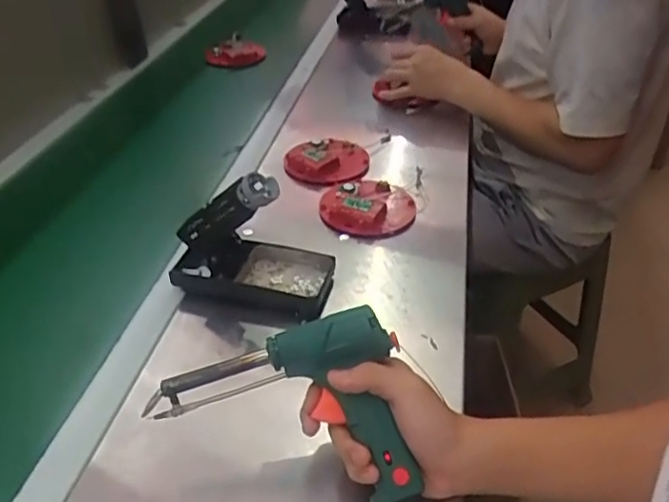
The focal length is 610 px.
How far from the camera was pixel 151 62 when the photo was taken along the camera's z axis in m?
1.41

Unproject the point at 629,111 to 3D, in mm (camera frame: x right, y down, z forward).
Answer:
(391, -185, 803)

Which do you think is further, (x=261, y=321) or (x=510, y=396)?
(x=510, y=396)

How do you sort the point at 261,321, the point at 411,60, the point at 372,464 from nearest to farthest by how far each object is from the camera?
the point at 372,464 → the point at 261,321 → the point at 411,60

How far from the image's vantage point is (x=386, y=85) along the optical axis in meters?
1.02

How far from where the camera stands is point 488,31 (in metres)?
1.09

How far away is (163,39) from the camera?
1.39 metres

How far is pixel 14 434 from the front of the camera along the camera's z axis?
1116 mm

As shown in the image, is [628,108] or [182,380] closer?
[182,380]

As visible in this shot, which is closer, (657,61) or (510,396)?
(657,61)

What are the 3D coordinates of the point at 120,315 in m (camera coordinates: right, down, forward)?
(-0.485, 0.146, 1.374)

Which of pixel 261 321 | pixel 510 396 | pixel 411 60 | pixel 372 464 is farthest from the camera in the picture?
pixel 510 396

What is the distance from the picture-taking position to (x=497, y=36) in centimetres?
110.4

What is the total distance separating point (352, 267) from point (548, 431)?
28.9cm

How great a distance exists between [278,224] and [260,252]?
34.3 cm

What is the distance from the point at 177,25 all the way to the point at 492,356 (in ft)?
3.30

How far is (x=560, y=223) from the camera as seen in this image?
97.8 centimetres

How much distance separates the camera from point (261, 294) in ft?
2.06

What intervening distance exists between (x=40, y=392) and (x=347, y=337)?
0.91m

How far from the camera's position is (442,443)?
1.439 feet

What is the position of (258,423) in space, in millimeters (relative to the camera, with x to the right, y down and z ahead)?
(-67, 151, 530)

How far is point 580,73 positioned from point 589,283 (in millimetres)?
516

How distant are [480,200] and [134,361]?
610 millimetres
